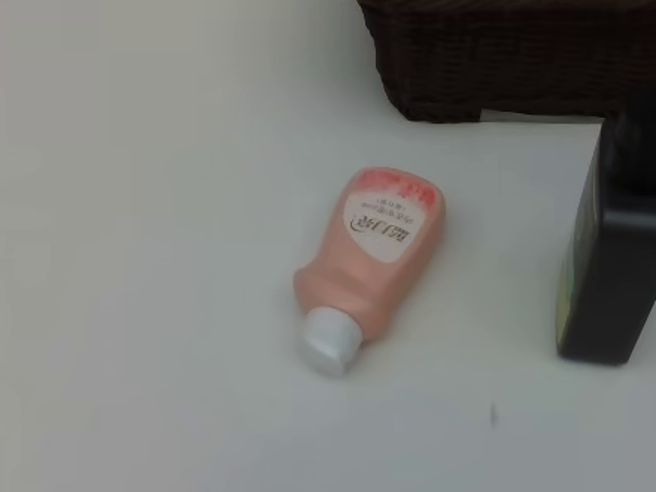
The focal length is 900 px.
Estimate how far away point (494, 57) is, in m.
0.48
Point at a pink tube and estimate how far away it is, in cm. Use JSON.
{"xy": [370, 261], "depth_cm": 42.7}
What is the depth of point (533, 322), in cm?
44.8
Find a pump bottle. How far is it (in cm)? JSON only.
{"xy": [623, 249], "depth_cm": 35.6}
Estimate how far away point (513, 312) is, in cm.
45.1
